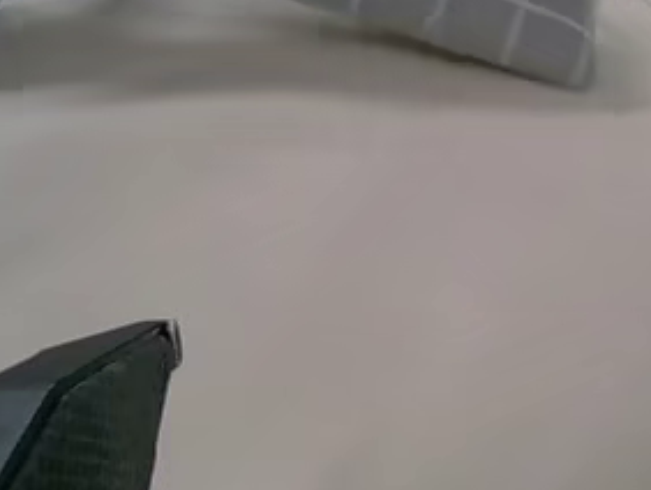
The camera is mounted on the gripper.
the point at (17, 440) camera depth (meters) ... 0.072
the point at (502, 1) z-depth (meters) ... 0.461
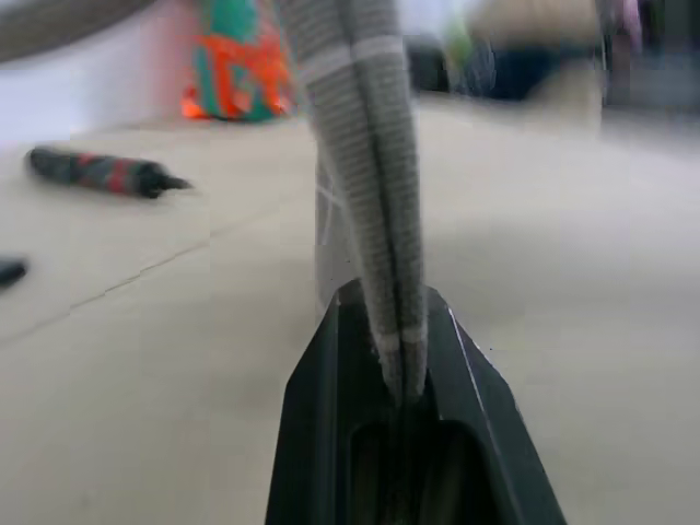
the point at (226, 97) camera depth (meters) ... 0.708
the point at (422, 498) z-depth (meters) ... 0.062
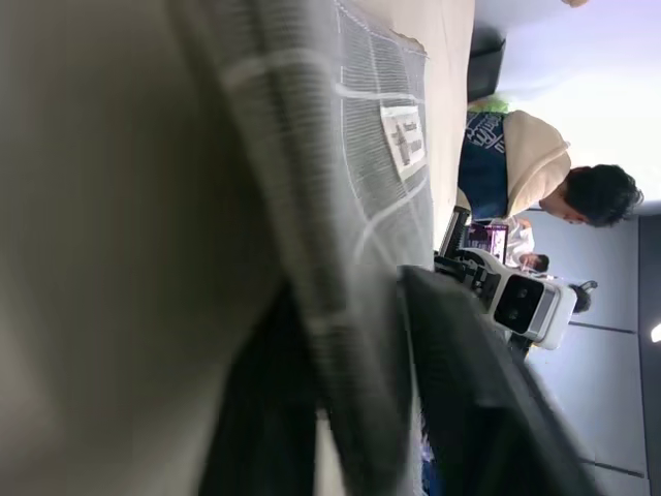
the point at (387, 470) camera depth (meters) ... 0.067
the point at (338, 334) z-depth (meters) ... 0.065
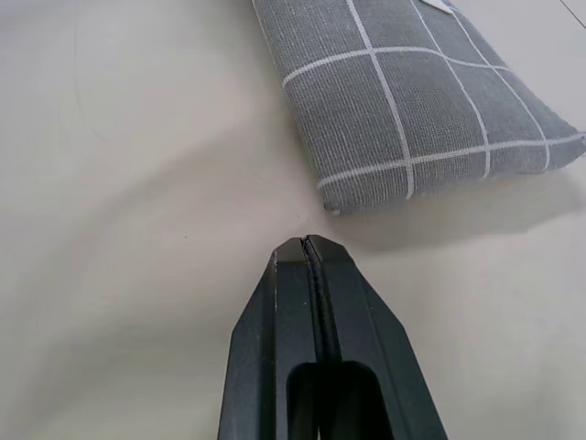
the point at (134, 246) camera depth (meters) ... 0.109
the point at (416, 228) z-depth (meters) ... 0.135
